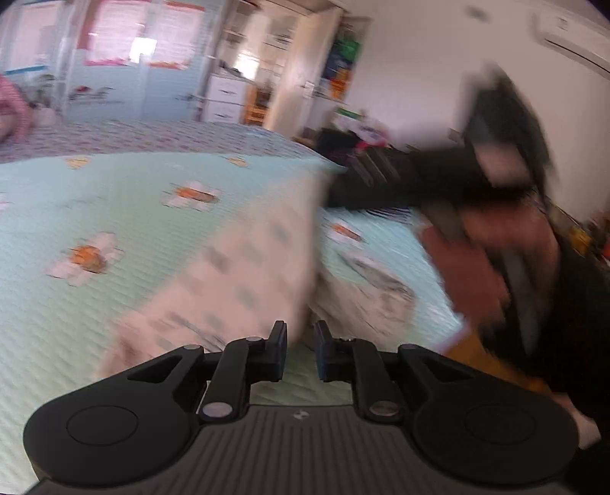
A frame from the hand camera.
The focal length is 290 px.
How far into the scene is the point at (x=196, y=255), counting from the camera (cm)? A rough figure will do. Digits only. 45
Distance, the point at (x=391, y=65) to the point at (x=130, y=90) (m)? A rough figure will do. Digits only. 2.26
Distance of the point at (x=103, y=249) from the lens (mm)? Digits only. 388
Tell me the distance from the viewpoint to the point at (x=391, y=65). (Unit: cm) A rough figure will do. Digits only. 204
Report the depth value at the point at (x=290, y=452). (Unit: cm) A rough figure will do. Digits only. 5
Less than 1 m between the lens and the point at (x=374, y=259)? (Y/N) Y
